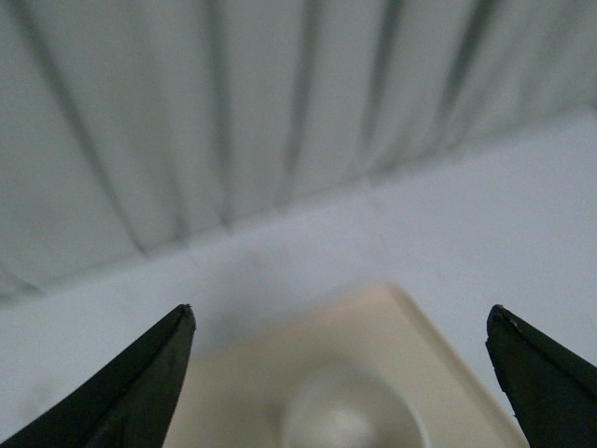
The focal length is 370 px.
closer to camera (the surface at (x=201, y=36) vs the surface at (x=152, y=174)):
the surface at (x=201, y=36)
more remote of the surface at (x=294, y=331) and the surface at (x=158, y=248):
the surface at (x=158, y=248)
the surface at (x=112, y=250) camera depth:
40.1 centimeters
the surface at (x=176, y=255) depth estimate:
42.1 centimeters
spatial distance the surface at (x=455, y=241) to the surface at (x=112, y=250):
39.7 centimeters
